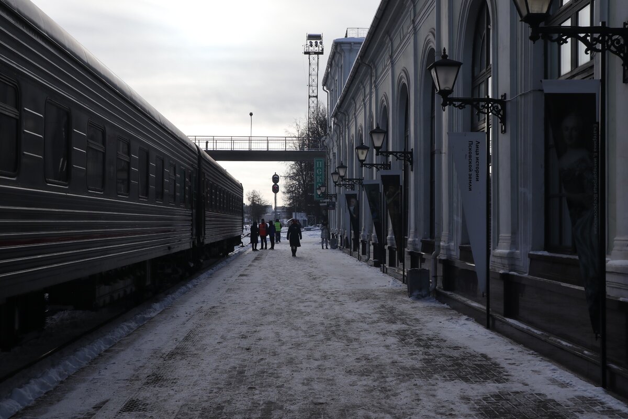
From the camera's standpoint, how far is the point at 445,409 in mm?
4832

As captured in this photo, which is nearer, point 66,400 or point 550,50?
point 66,400

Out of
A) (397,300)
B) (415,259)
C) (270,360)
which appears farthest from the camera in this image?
(415,259)

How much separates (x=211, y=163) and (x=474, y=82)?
9761 millimetres

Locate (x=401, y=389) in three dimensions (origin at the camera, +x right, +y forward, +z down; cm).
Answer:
(77, 541, 158)

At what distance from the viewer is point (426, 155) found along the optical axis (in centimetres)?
1435

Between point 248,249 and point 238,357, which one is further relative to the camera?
point 248,249

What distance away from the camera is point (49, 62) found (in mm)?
6180

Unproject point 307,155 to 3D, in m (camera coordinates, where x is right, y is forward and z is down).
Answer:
(-0.45, 46.41, -4.04)

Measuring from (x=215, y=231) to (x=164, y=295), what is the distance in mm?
7780

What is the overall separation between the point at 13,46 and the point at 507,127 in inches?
245

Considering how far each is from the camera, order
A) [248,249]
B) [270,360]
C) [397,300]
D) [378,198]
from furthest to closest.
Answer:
[248,249]
[378,198]
[397,300]
[270,360]

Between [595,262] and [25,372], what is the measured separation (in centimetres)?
535

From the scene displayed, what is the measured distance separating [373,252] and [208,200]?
19.6ft

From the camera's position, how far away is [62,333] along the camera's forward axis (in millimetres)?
8055

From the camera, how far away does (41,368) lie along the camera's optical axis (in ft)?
19.9

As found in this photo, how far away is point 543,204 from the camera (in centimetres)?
795

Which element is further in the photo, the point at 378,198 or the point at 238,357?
the point at 378,198

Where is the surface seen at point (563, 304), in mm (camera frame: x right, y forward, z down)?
(2693, 6648, 1024)

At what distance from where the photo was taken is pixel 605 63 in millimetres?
5629

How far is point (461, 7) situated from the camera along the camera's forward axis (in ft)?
36.3

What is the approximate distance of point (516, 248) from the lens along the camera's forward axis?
27.2ft

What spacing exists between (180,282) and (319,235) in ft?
146
